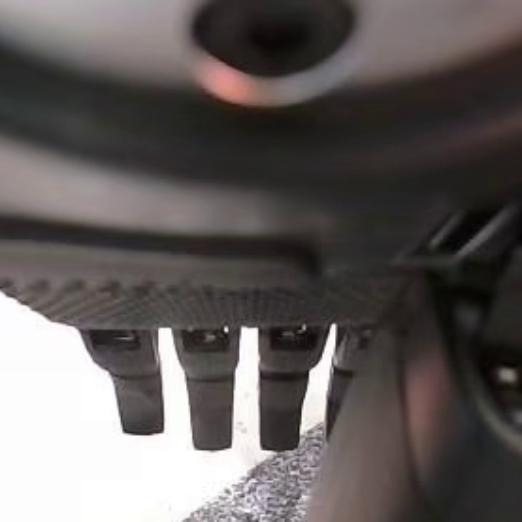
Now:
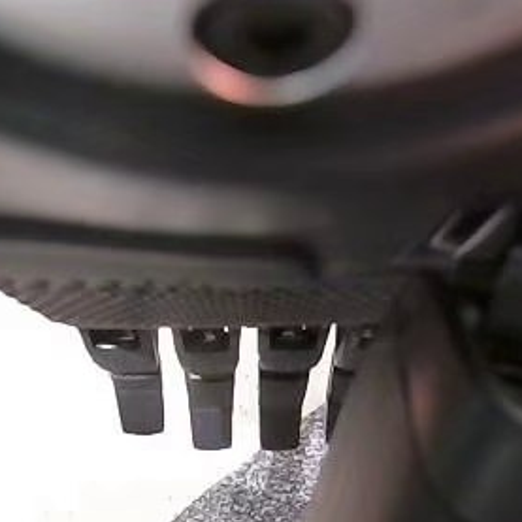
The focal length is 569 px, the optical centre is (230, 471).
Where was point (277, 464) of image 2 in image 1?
[274, 479]
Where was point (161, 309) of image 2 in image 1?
on the gripper
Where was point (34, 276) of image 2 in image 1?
on the gripper
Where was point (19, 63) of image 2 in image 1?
on the gripper
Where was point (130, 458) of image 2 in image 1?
[133, 470]
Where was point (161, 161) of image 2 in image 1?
on the gripper
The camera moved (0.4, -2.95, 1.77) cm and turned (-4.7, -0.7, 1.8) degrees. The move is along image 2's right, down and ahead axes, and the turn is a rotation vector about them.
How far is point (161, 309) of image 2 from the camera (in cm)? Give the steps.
Same point in image 1: it moves with the camera, so can't triangulate
Depth by eye ≈ 8.3 cm
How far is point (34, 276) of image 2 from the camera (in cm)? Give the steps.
Same point in image 1: it moves with the camera, so can't triangulate
Depth by eye ≈ 6.6 cm
